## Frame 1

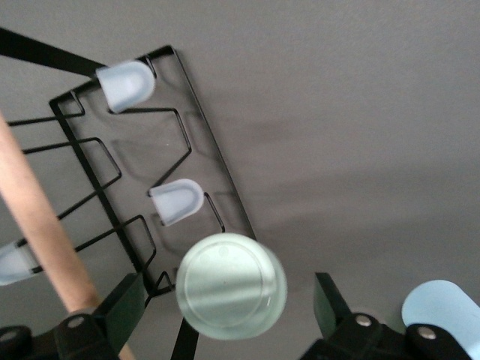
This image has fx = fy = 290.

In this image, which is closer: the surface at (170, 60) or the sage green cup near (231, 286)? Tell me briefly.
Going with the sage green cup near (231, 286).
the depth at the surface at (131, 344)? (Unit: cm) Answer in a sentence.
I'd estimate 33.9 centimetres.
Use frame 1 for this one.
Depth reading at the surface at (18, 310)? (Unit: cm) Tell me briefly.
32.6 centimetres from the camera.
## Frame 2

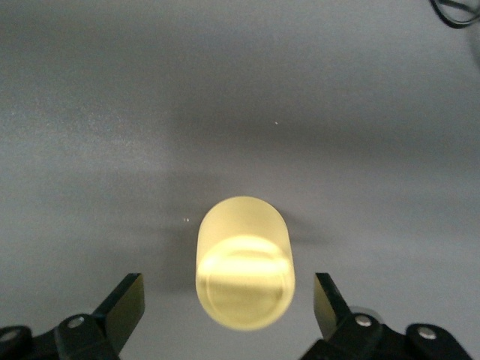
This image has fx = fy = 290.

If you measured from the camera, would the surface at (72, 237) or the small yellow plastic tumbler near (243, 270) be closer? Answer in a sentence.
The small yellow plastic tumbler near (243, 270) is the nearer one.
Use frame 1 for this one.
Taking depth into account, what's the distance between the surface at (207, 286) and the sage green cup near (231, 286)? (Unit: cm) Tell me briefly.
Around 1.3 centimetres, point to point.
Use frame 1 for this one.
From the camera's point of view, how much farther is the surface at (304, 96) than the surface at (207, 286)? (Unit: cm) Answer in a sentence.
The surface at (304, 96) is farther by 13.1 centimetres.
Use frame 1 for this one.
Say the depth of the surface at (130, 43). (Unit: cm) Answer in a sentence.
The surface at (130, 43) sits about 27.3 centimetres away.
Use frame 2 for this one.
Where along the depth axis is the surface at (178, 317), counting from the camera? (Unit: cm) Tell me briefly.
Depth: 24.7 centimetres.
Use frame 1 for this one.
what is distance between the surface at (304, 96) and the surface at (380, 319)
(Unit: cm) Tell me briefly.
Somewhere around 27.4 centimetres.
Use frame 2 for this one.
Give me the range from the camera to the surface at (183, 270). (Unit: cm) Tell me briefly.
Looks like 24.3 centimetres.
